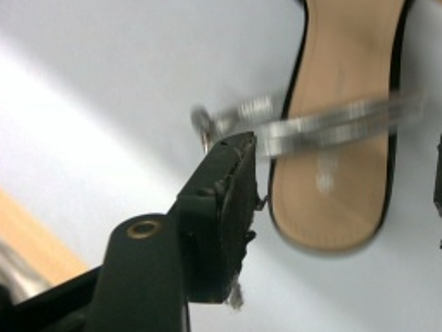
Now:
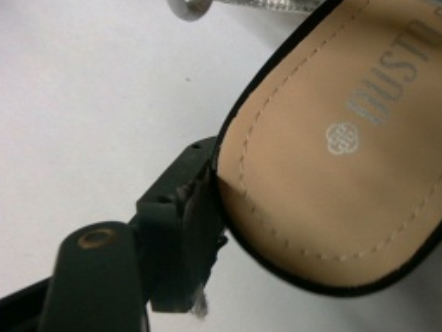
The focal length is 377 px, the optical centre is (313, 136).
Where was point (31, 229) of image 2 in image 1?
[107, 32]
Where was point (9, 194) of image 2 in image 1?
[89, 15]
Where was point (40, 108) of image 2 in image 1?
out of view
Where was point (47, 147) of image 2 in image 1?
out of view
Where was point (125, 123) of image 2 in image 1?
out of view
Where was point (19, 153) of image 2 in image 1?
out of view
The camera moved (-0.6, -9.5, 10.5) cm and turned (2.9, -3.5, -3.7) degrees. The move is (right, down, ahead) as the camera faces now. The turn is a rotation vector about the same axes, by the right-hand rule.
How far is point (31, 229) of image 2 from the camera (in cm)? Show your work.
Match in image 1: (107, 32)
Lens distortion: small
Without the rotation = (107, 32) rotated by (-2.9, 3.5, 3.7) degrees = (145, 43)
Shift in y = 43 - 229 = -186 px
Pixels from centre = 43 - 136 = -93 px
Depth = (focal length * move down - pixels from centre * move ahead) / shift = (377 * (-9.5) - (-93) * 10.5) / (-186) = (-3581.5 - (-976.5)) / (-186) = -2605 / (-186) = 14.0 cm
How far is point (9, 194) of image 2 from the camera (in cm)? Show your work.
Match in image 1: (89, 15)
Lens distortion: small
Without the rotation = (89, 15) rotated by (-2.9, 3.5, 3.7) degrees = (129, 27)
Shift in y = 27 - 194 = -167 px
Pixels from centre = 27 - 136 = -109 px
Depth = (focal length * move down - pixels from centre * move ahead) / shift = (377 * (-9.5) - (-109) * 10.5) / (-167) = (-3581.5 - (-1144.5)) / (-167) = -2437 / (-167) = 14.6 cm
